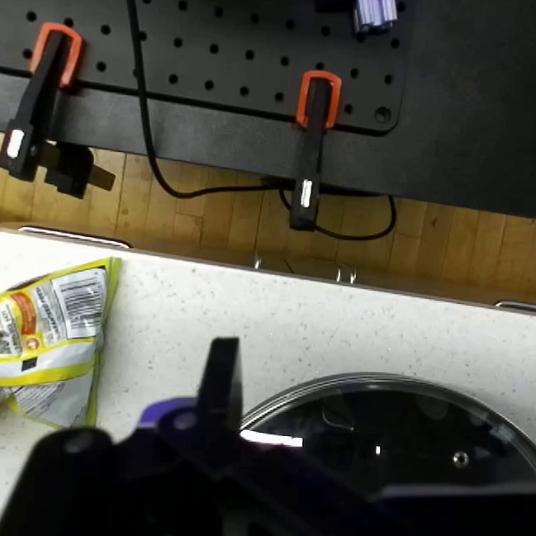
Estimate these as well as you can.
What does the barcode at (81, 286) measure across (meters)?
0.027 meters.

